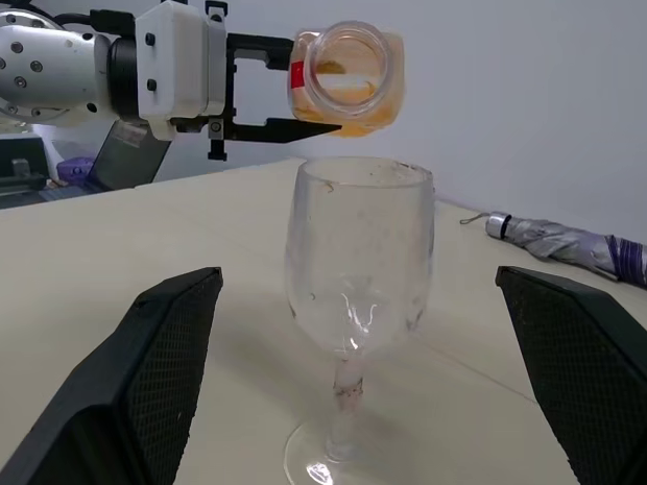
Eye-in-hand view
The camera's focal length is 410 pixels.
Can you estimate how far the spot seen at (355, 115) is from the spot at pixel (535, 214)? Answer: Roughly 20.9 inches.
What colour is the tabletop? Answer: The tabletop is cream.
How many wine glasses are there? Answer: There is one wine glass.
Is the spot at pixel (189, 95) more distant from the camera than 20 inches? Answer: No.
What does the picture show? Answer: A robot arm holds a small clear container with orange contents above an empty wine glass on a table, with a folded umbrella behind and dark gripper fingers at the sides.
the spot at pixel (284, 137) further than 20 inches from cam Answer: No.
For this image, is the camera closer to the spot seen at (355, 115) or not, when compared with the spot at pixel (535, 214)? Answer: Yes.
